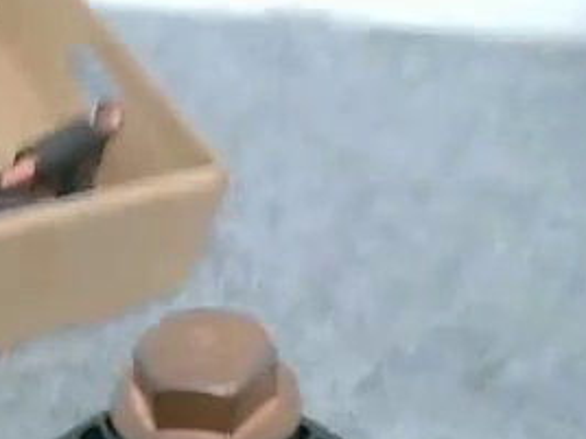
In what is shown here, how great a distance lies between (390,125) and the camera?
0.554 metres

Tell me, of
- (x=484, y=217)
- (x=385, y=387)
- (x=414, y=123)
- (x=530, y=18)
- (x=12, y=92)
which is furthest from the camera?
(x=530, y=18)

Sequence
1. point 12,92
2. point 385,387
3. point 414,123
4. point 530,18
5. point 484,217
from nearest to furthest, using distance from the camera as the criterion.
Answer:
point 385,387 → point 12,92 → point 484,217 → point 414,123 → point 530,18

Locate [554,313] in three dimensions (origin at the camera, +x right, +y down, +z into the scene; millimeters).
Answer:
(128, 46, 486)

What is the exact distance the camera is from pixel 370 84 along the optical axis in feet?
1.893

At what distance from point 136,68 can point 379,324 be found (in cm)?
15.3

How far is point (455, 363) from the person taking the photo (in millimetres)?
437

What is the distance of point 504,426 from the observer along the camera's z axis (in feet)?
1.376

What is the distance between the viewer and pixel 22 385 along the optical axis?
350mm

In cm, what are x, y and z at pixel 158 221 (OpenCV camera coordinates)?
(-4.9, 0.1, 35.9)

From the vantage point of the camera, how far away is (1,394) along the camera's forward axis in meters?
0.345

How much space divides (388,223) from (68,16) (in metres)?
0.181

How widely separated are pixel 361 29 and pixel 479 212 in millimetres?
159

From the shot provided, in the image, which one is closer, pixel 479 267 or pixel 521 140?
pixel 479 267

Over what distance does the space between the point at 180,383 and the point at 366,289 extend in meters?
0.341

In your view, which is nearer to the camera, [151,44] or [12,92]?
[12,92]

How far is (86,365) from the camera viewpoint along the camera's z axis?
36.6cm

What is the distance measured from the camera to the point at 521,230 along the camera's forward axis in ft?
1.724

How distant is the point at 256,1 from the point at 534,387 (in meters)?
0.279

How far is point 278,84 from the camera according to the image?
54.4 cm

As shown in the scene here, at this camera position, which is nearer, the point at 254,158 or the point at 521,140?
the point at 254,158

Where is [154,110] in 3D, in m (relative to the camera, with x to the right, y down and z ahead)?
(-0.056, -0.044, 0.398)

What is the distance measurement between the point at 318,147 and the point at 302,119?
0.071 ft
